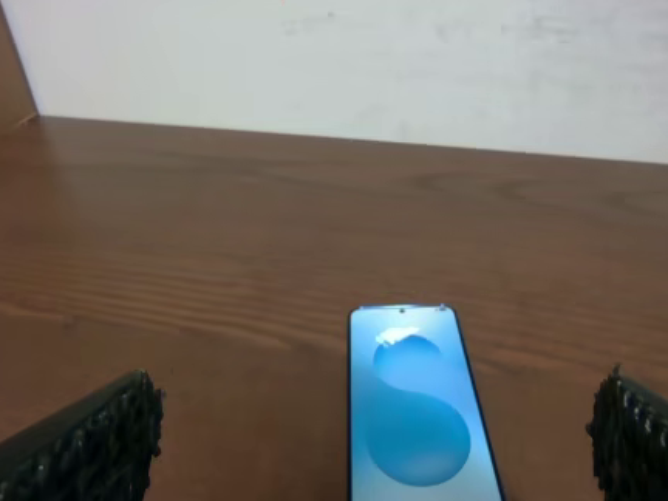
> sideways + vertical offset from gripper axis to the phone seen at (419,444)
Right: 2 cm, down: 15 cm.
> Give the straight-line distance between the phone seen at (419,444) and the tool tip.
About 19 cm.
